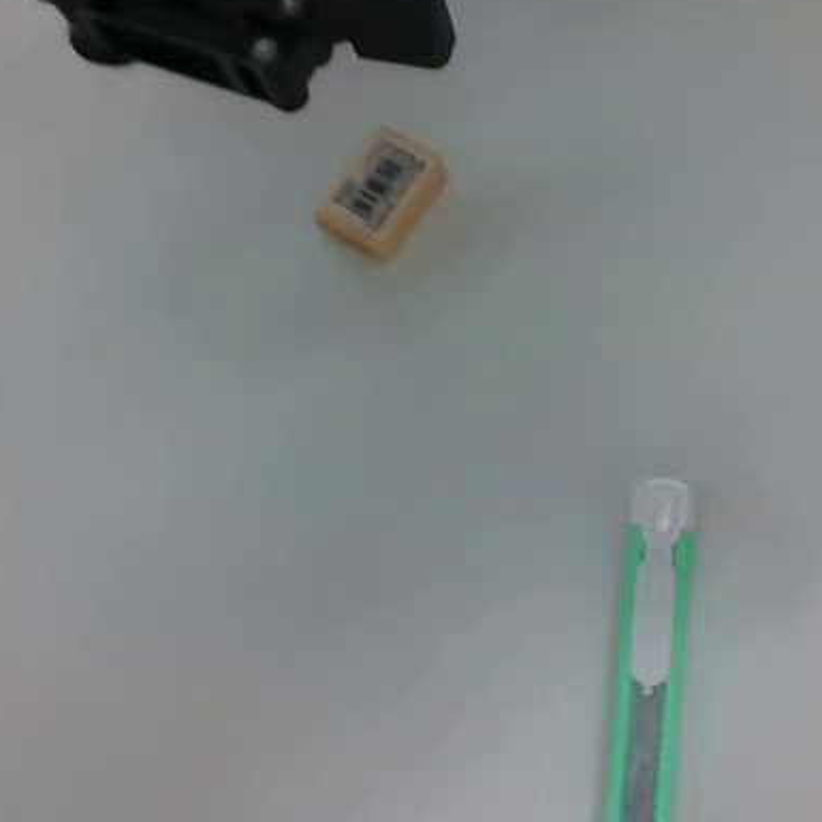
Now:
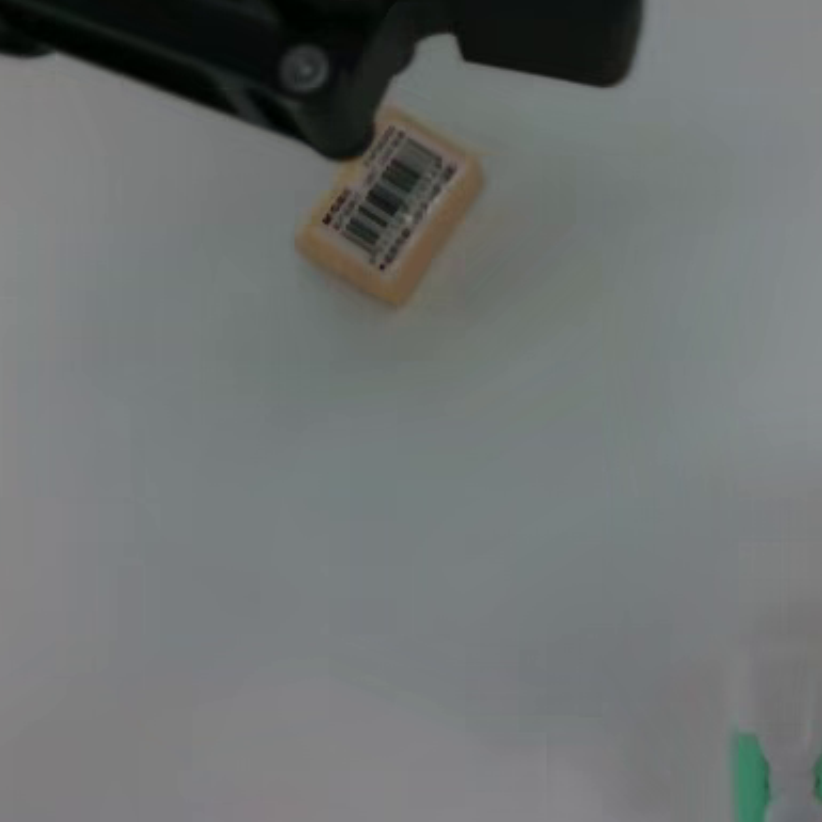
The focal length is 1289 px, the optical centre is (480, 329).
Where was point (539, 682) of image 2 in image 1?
[483, 508]
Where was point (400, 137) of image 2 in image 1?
[388, 145]
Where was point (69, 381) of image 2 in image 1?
[157, 320]
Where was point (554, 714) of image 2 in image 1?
[494, 529]
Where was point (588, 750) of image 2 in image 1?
[517, 552]
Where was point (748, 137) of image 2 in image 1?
[630, 142]
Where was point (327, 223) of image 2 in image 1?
[337, 201]
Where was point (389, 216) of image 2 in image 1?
[379, 195]
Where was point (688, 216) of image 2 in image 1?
[589, 195]
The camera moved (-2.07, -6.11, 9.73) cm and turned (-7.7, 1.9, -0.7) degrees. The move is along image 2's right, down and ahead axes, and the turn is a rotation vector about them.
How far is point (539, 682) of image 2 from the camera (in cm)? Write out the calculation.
Match in image 1: (483, 508)
Lens distortion: small
Corrected for the turn = (483, 508) rotated by (7.7, -1.9, 0.7) degrees = (439, 333)
Disparity in y = 333 - 682 = -349 px
Pixels from centre = 333 - 329 = 4 px
Depth = (focal length * move down - pixels from centre * move ahead) / disparity = (1289 * (-6.11) - 4 * 9.73) / (-349) = (-7875.79 - 38.92) / (-349) = -7914.71 / (-349) = 22.7 cm
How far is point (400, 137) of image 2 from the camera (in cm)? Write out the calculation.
Match in image 1: (388, 145)
Lens distortion: small
Corrected for the turn = (388, 145) rotated by (7.7, -1.9, 0.7) degrees = (345, -39)
Disparity in y = -39 - 137 = -176 px
Pixels from centre = -39 - 329 = -368 px
Depth = (focal length * move down - pixels from centre * move ahead) / disparity = (1289 * (-6.11) - (-368) * 9.73) / (-176) = (-7875.79 - (-3580.64)) / (-176) = -4295.15 / (-176) = 24.4 cm
